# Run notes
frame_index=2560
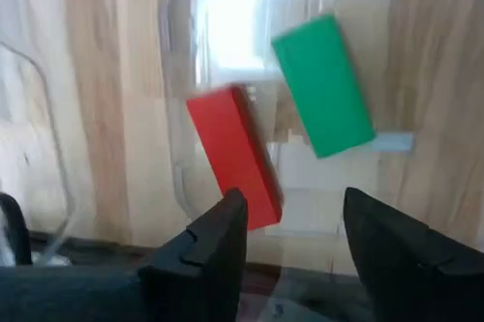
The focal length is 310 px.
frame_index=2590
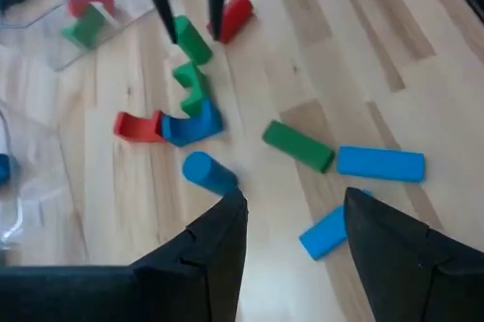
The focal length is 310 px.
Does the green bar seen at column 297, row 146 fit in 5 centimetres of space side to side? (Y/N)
Y.

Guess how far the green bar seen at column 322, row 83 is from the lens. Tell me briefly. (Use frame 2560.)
The green bar seen at column 322, row 83 sits about 14.1 centimetres away.

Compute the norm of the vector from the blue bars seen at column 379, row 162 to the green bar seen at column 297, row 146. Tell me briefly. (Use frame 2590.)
About 8.0 centimetres, straight-line.

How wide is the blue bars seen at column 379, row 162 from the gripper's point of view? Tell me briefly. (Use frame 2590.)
2.8 centimetres wide.

